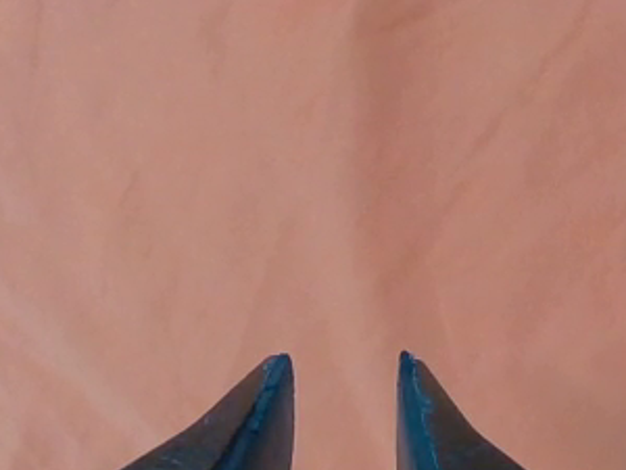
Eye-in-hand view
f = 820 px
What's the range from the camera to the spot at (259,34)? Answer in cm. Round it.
27
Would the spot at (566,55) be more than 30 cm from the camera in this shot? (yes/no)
no
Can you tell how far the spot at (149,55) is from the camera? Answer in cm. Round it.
29
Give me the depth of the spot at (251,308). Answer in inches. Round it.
11
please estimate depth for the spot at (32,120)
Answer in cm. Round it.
32
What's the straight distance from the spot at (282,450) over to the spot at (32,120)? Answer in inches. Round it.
9
